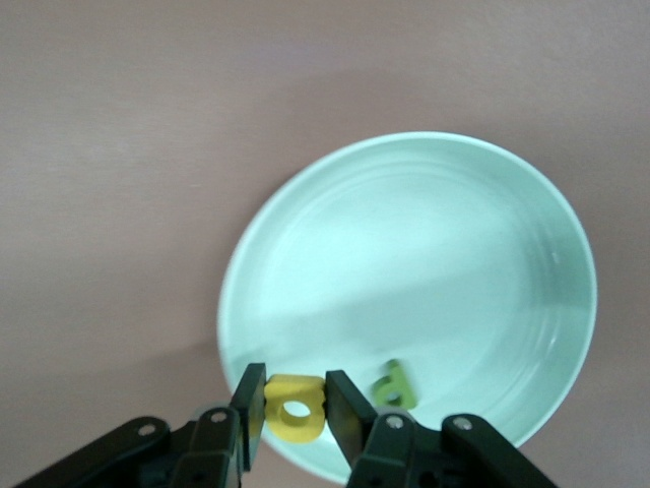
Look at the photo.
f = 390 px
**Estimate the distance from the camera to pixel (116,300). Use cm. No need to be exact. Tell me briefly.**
22 centimetres, roughly.

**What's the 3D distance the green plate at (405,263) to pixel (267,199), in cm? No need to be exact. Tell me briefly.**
8 centimetres

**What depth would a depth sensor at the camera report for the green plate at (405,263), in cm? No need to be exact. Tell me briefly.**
Around 22 centimetres.

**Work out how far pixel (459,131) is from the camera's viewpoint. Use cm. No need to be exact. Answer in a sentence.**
The depth is 21 centimetres.

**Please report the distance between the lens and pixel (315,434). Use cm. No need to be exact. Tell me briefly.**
Roughly 15 centimetres.

